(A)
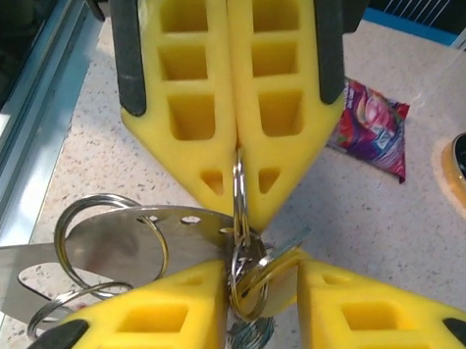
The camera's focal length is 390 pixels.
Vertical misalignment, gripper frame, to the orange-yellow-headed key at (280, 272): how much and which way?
0.2 centimetres up
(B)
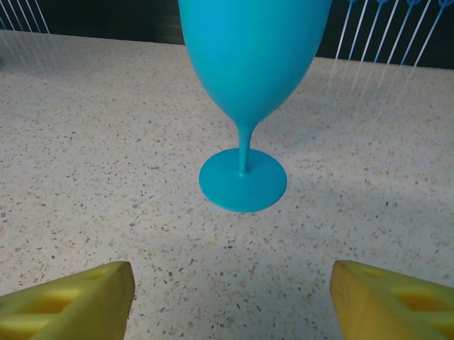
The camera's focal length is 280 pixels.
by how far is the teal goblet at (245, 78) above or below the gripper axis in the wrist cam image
5.3 centimetres up
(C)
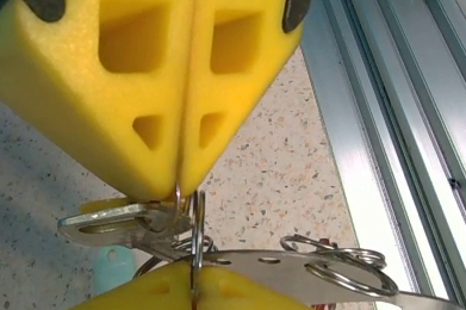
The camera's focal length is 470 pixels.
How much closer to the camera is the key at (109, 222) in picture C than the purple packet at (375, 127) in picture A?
35.2 centimetres
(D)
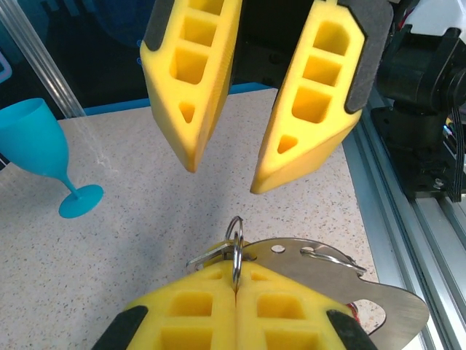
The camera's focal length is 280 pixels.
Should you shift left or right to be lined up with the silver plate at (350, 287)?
right
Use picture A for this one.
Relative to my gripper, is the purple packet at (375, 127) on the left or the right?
right
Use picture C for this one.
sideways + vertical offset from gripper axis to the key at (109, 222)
1.6 centimetres to the left, then 1.7 centimetres up
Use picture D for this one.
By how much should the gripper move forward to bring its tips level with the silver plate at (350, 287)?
roughly 0.9 centimetres
